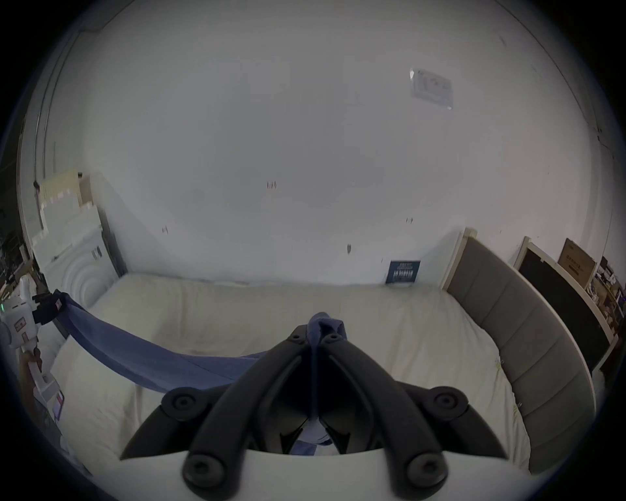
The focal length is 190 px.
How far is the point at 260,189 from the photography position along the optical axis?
2.389ft

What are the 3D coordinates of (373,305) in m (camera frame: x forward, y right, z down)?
(0.752, 0.264, 0.235)

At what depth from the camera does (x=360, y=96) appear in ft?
1.784

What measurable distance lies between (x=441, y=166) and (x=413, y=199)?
0.213m

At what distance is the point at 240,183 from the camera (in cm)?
71.5

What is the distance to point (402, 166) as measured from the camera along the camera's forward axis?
2.198 feet

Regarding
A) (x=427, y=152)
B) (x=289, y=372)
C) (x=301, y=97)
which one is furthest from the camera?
(x=427, y=152)

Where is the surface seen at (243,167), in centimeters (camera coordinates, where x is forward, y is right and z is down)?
(68.4, -28.8, -34.5)

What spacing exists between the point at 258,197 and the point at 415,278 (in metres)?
0.901

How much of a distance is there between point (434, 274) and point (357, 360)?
1.084 m

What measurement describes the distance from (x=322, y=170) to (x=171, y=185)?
73.2cm

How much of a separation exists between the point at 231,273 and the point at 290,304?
1.242ft

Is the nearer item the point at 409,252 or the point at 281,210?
the point at 281,210

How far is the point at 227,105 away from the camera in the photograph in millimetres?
554

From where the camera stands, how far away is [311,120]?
0.600 metres

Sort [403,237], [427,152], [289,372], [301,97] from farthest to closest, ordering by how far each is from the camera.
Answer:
[403,237] > [427,152] > [301,97] > [289,372]

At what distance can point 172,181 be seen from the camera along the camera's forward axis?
2.281 feet

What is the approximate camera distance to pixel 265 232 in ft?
2.664

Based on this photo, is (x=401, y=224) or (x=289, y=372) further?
(x=401, y=224)

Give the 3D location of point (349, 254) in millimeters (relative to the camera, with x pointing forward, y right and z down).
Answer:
(858, 172, 18)

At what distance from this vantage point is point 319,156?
0.668 meters

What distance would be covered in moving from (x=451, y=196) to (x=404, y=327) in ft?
2.139

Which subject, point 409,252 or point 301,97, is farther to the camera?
point 409,252
